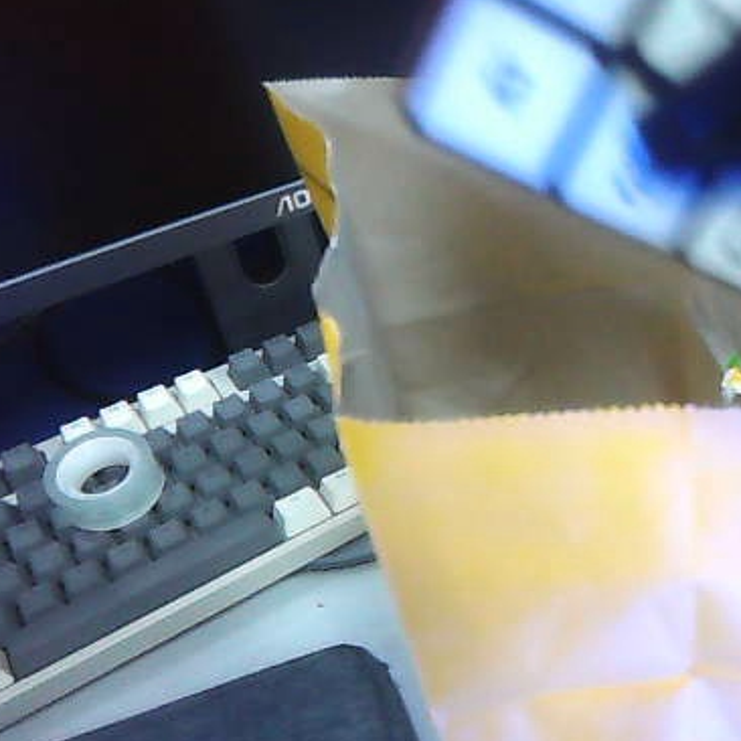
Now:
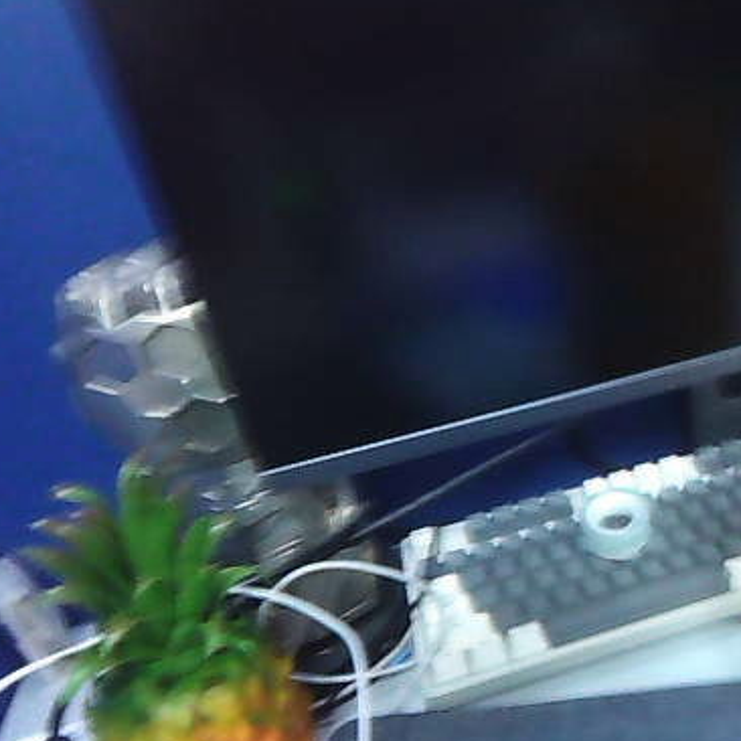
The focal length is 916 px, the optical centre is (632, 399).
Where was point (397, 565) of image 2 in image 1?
out of view
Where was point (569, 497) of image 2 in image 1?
[42, 452]
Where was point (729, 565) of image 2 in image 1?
[282, 507]
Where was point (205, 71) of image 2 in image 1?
out of view
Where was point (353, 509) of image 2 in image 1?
out of view
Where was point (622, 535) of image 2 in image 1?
[117, 496]
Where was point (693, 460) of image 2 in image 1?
[227, 372]
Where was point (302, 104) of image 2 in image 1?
out of view
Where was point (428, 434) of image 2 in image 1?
out of view
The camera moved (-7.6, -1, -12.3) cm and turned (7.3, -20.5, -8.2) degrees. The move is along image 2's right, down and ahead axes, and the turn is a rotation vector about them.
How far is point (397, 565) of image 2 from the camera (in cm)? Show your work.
Match in image 1: out of view, so can't triangulate
Depth by eye ≈ 62.4 cm
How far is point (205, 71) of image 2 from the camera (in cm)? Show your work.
Match in image 1: out of view, so can't triangulate
Depth by eye ≈ 38.6 cm
